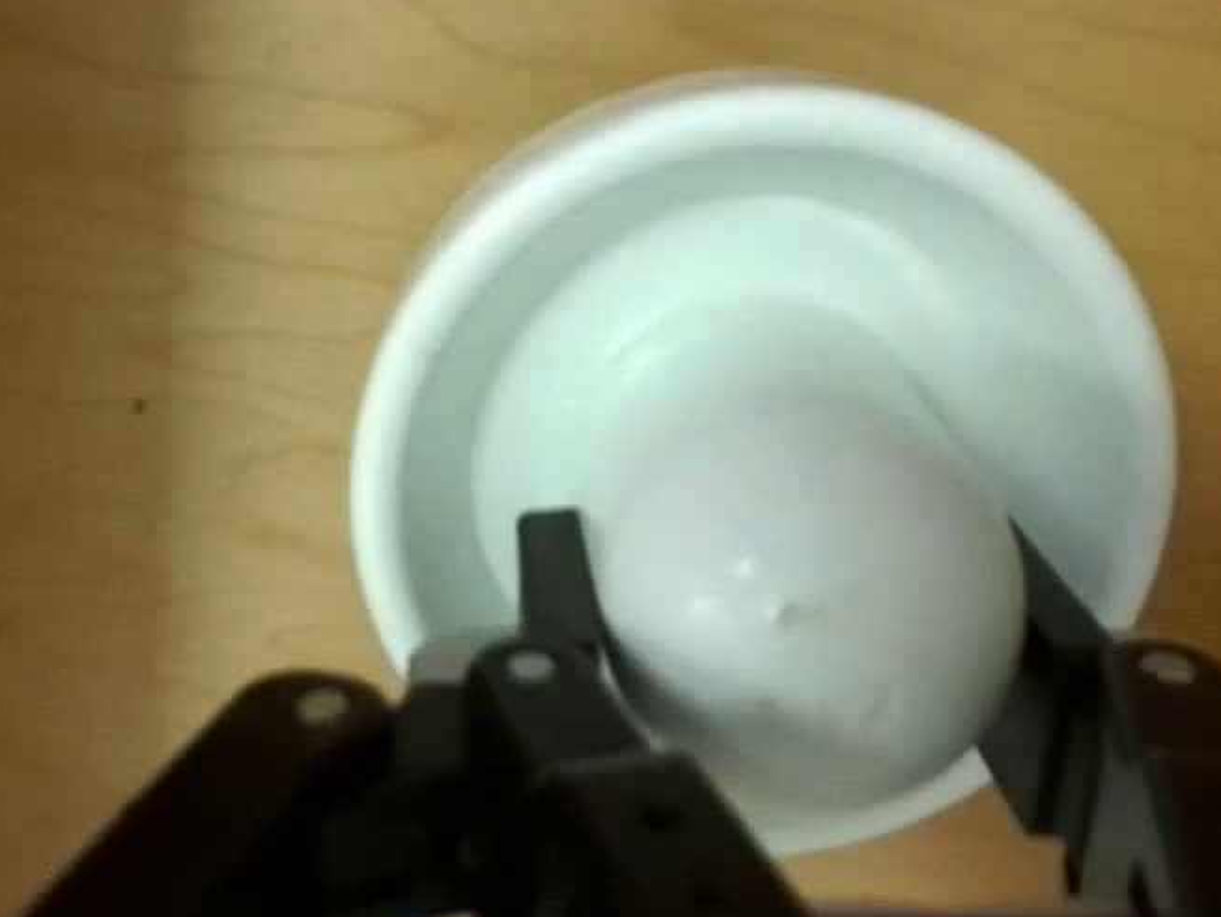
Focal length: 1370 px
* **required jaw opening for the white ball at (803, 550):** 4 cm
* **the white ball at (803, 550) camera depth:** 14 cm
